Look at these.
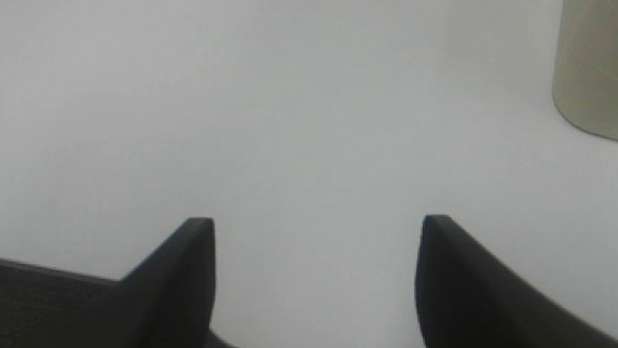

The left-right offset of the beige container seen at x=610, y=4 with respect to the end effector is 16.8 cm right.
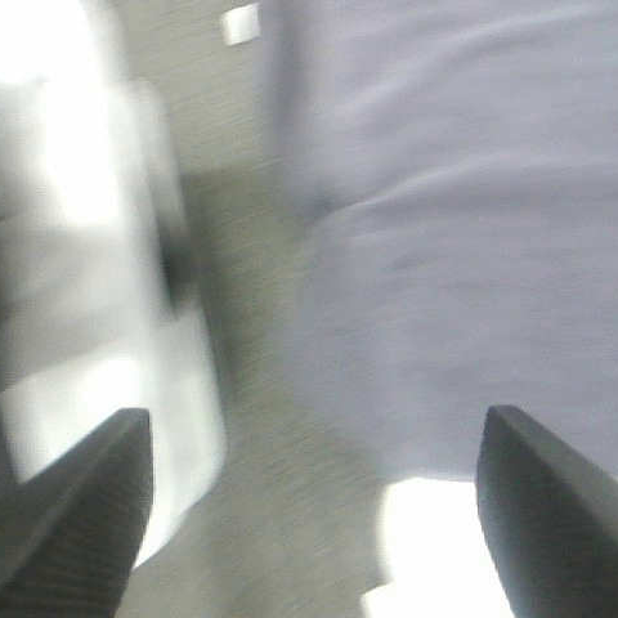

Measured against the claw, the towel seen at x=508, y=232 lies right.
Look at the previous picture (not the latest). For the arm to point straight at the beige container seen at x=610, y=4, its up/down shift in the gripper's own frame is 2.2 cm up.
